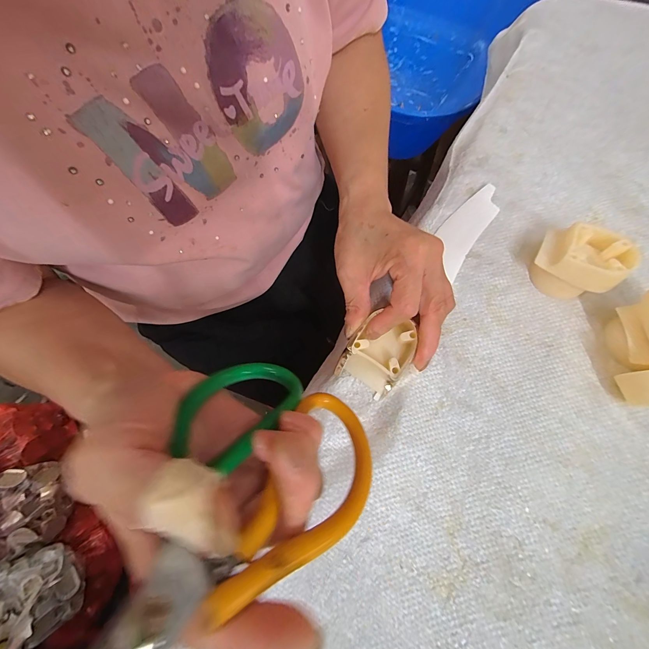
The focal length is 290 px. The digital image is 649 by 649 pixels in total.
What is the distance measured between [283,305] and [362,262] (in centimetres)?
16.3

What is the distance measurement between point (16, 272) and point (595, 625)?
43.9cm

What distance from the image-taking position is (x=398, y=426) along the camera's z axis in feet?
0.706

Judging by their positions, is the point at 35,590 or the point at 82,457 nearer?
the point at 82,457

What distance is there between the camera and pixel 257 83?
17.5cm

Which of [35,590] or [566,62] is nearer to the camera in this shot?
[566,62]

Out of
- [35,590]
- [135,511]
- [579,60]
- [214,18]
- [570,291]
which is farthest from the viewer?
[35,590]

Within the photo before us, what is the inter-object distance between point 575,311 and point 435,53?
2.793 feet

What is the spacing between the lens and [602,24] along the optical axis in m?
0.352

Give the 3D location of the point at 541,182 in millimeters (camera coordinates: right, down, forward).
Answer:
(215, -140, 287)

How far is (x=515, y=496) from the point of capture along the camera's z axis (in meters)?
0.206

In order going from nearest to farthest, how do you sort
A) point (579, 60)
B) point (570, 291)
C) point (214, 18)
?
point (214, 18) < point (570, 291) < point (579, 60)

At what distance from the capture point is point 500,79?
0.337m

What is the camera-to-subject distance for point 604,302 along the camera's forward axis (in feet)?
0.825

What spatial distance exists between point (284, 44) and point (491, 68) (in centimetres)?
38.3

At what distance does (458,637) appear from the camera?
0.599ft

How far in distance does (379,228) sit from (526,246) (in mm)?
161

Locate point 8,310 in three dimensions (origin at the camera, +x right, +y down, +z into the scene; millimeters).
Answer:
(-210, -9, 193)

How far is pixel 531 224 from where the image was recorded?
0.901 ft

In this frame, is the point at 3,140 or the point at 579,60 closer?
the point at 3,140

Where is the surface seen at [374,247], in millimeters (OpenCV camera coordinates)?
(36, -55, 207)

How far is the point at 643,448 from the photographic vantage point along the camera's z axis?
0.219m

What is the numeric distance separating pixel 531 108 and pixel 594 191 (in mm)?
117
